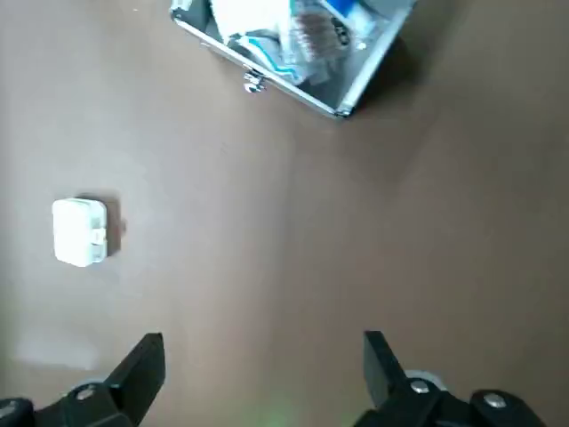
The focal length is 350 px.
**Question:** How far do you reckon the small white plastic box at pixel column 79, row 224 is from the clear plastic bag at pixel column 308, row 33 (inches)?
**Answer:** I get 18.3 in.

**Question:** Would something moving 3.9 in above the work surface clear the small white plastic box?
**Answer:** Yes

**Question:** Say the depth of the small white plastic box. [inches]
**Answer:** About 22.2 in from the camera.

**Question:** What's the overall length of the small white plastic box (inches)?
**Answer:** Maybe 4.5 in.

